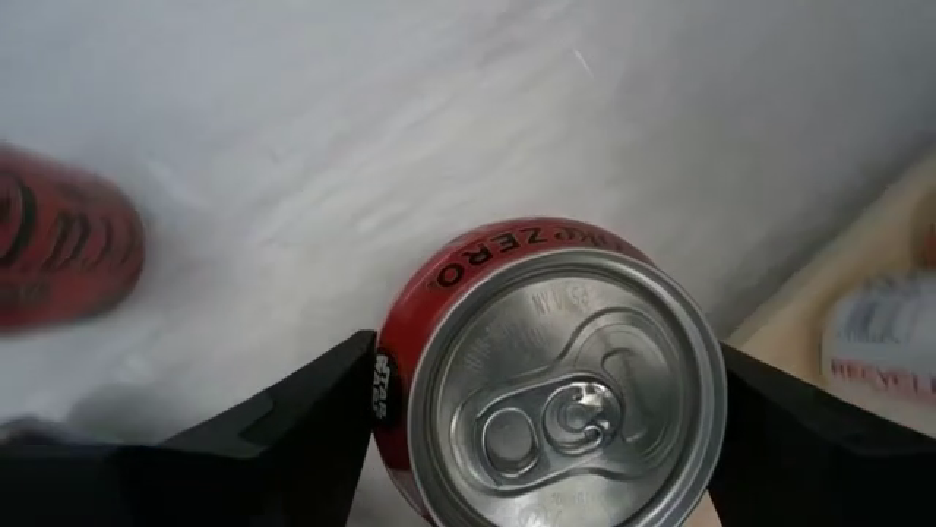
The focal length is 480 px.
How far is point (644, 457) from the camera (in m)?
0.078
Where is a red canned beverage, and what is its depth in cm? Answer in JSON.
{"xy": [69, 220], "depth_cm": 13.9}
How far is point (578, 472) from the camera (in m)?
0.077
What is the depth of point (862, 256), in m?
0.197
